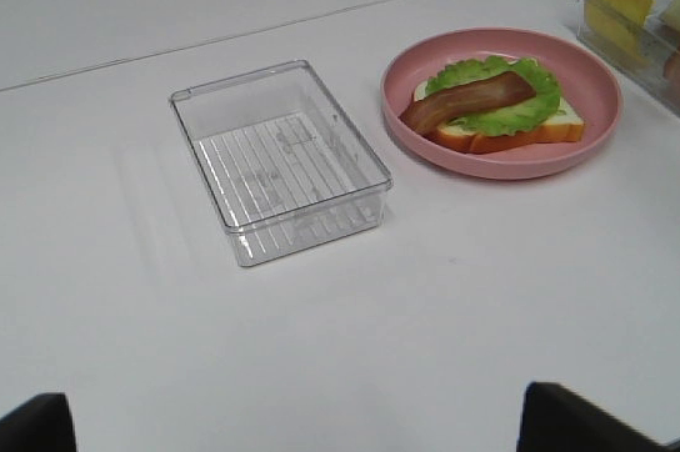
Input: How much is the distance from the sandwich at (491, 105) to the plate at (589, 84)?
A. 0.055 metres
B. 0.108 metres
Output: B. 0.108 metres
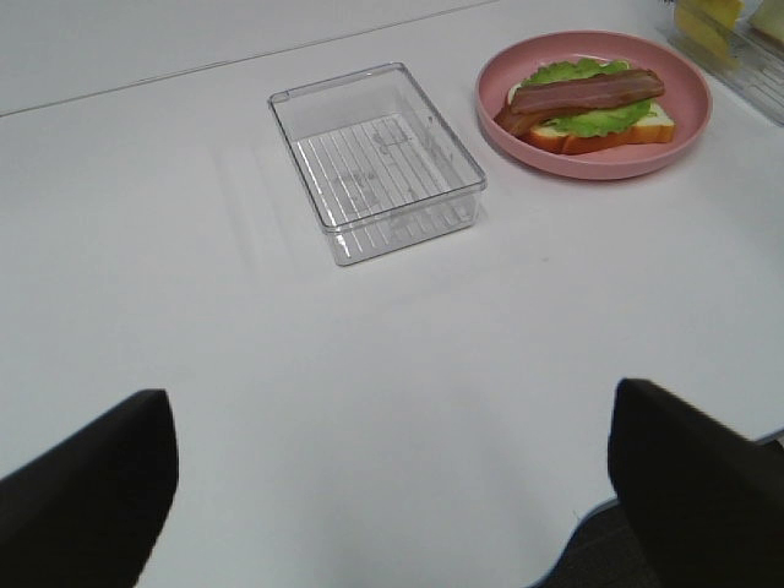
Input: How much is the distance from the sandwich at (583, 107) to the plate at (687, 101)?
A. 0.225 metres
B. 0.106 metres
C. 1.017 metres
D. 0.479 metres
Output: B. 0.106 metres
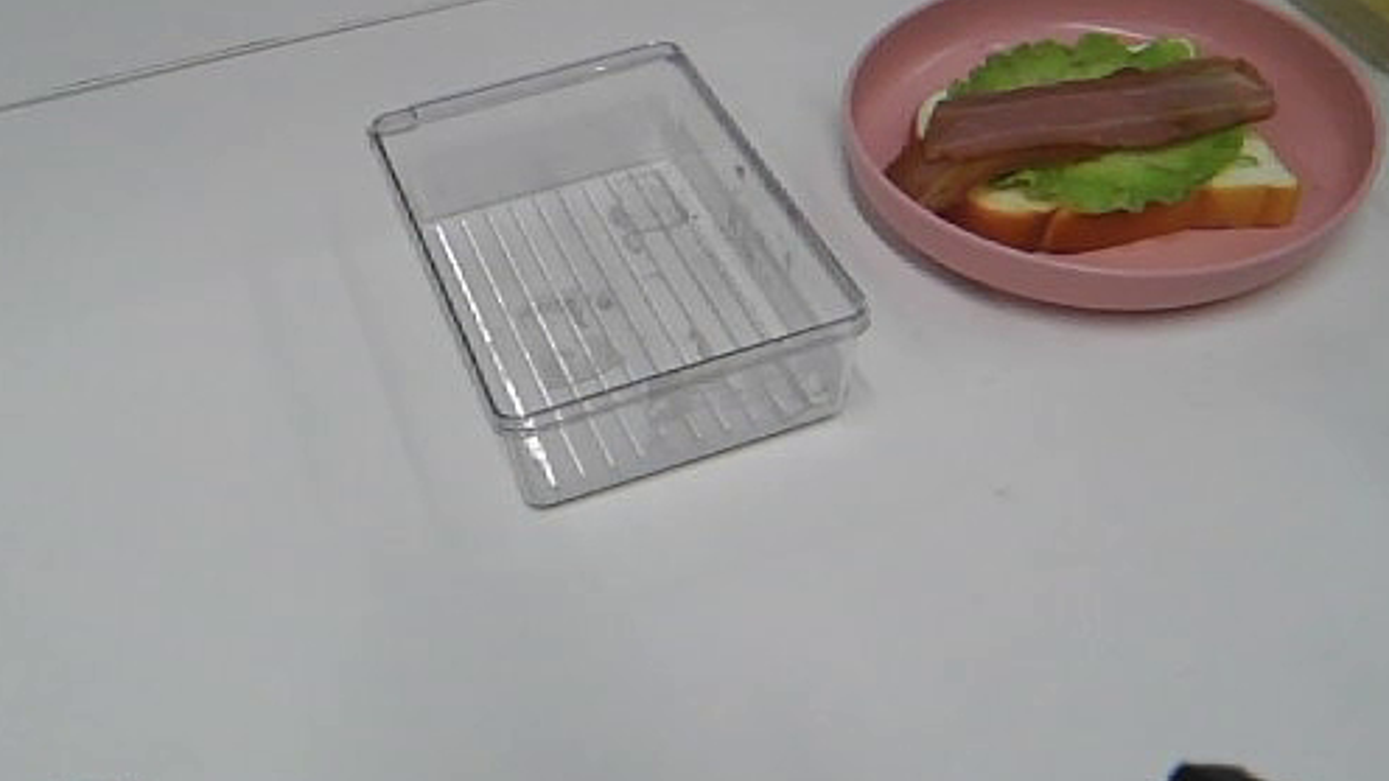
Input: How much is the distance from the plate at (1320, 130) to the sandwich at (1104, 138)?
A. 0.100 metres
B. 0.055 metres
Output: A. 0.100 metres
